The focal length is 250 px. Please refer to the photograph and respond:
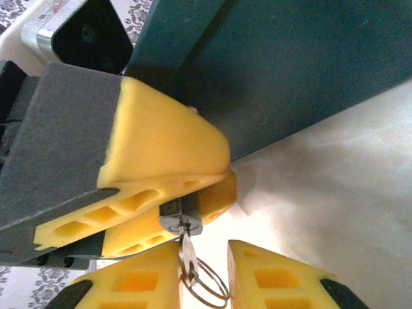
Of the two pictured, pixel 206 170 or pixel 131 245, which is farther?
pixel 131 245

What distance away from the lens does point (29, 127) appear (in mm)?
67

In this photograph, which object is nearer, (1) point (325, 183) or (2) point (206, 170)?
(2) point (206, 170)

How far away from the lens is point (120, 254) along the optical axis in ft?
0.347

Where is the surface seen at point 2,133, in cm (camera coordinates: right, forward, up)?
(-6.9, 8.5, 0.8)

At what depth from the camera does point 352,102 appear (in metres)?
0.098

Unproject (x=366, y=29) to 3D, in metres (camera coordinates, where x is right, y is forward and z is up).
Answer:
(0.045, 0.070, 0.036)

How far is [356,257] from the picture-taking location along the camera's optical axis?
0.082 metres

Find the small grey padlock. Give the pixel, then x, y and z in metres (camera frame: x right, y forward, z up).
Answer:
[181,220], at (-0.009, 0.093, -0.023)

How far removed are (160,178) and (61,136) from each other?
0.028 meters

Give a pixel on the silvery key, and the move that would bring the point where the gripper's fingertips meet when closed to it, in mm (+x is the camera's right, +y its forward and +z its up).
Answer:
(187, 254), offset (-7, -7, 2)

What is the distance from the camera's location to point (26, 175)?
0.064m

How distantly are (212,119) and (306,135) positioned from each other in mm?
45

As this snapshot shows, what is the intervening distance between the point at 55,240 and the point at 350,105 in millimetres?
114

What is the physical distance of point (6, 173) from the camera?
0.063m

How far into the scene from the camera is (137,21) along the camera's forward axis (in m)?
0.656

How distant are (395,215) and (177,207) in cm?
6.8

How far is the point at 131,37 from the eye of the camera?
658 millimetres

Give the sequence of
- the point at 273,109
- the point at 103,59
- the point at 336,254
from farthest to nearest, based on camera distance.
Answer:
the point at 103,59, the point at 273,109, the point at 336,254
